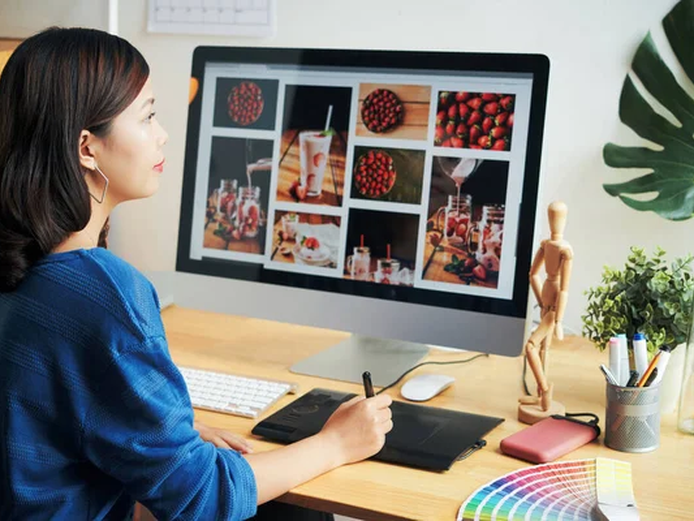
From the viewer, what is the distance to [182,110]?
2.15 metres

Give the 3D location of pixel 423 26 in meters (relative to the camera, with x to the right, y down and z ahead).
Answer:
(0.15, -0.47, 1.88)

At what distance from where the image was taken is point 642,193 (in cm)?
171

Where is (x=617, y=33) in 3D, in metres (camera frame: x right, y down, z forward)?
(0.49, -0.41, 1.71)

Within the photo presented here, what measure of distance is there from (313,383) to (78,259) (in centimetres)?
55

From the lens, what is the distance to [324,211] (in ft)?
4.91

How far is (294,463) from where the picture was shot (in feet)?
3.61

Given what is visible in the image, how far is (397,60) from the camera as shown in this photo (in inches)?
56.4

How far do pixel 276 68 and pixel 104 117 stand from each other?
521 mm

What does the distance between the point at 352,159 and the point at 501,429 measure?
0.48m

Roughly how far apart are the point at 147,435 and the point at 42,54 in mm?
426

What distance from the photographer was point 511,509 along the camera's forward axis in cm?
104

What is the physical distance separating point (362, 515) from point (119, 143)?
50 centimetres

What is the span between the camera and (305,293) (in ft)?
4.99

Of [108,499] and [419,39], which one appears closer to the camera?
[108,499]

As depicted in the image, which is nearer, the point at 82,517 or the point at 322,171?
the point at 82,517

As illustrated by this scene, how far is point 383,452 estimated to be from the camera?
1174 mm

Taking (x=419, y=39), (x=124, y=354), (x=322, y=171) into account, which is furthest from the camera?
(x=419, y=39)

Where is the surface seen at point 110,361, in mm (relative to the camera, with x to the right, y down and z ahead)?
(-240, 102, 944)

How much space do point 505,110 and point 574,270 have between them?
0.56 m

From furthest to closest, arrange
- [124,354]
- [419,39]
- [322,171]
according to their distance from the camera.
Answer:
[419,39] > [322,171] > [124,354]

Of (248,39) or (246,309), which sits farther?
(248,39)

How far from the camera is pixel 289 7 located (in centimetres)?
199
